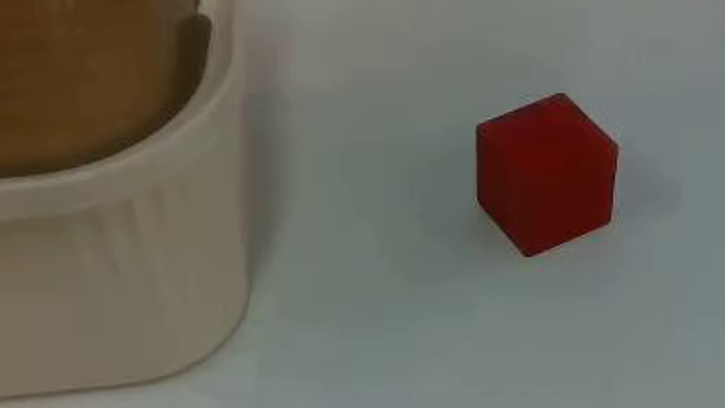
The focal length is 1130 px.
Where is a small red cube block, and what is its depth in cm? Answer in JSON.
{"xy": [547, 174], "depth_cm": 51.6}
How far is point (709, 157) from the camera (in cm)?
59.5
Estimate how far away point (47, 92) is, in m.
0.406
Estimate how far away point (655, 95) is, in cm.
63.2
